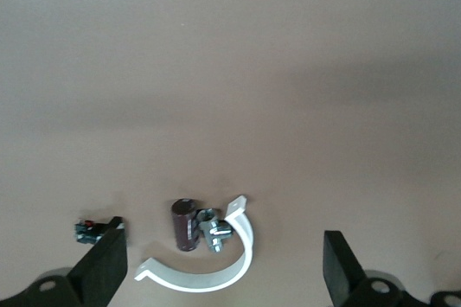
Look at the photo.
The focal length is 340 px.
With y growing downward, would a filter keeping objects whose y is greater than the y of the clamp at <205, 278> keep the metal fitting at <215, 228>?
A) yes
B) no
B) no
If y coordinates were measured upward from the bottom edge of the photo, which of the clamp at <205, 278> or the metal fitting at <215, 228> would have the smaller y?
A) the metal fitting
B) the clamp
B) the clamp
